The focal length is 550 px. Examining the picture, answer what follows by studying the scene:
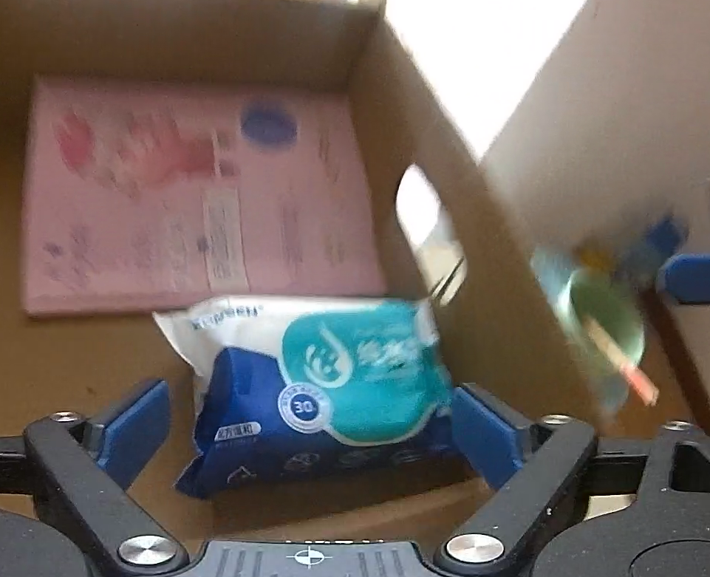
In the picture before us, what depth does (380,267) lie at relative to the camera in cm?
25.9

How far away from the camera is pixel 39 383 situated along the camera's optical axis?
0.173 metres

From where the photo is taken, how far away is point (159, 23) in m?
0.203

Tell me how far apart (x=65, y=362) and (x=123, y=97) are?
0.117 metres

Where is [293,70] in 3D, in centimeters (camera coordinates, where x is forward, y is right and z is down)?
(24.8, -2.8, -10.2)

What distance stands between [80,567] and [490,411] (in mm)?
92

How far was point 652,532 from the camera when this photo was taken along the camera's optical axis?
0.215ft

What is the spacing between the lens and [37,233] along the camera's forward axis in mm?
198

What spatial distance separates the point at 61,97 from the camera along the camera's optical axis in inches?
8.22

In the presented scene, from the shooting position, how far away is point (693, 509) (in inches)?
2.72

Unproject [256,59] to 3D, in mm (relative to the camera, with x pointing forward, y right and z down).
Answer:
(236, -43, -103)

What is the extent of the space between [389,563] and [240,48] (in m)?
0.222

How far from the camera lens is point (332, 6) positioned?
0.225 m

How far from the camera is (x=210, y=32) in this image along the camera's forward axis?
8.47 inches

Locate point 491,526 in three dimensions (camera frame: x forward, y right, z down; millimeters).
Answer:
(72, 20, 33)
